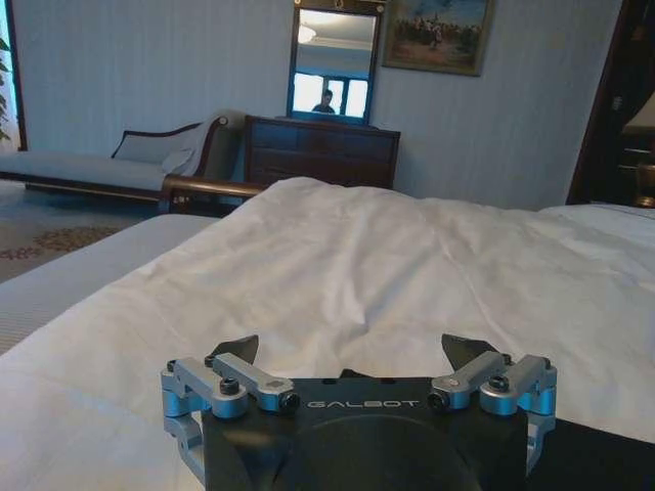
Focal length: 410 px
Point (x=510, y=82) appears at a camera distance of 327.9 centimetres.
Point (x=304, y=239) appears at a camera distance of 76.5 centimetres.
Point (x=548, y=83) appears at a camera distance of 326.4 centimetres.
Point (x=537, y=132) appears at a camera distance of 336.9 centimetres.
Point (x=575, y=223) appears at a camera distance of 134.5 centimetres.
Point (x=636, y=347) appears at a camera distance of 49.7 centimetres.
